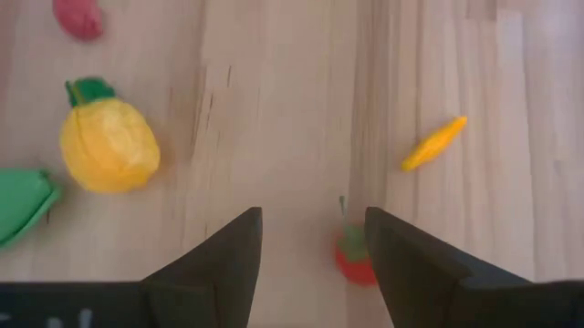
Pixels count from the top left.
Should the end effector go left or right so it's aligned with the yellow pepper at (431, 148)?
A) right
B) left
A)
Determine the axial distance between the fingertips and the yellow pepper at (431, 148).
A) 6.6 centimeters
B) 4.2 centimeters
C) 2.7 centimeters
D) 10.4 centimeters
D)
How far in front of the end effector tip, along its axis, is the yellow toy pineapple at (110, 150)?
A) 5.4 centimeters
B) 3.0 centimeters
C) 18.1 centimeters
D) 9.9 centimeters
A)
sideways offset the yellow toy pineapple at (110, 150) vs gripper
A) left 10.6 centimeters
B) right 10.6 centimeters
A)
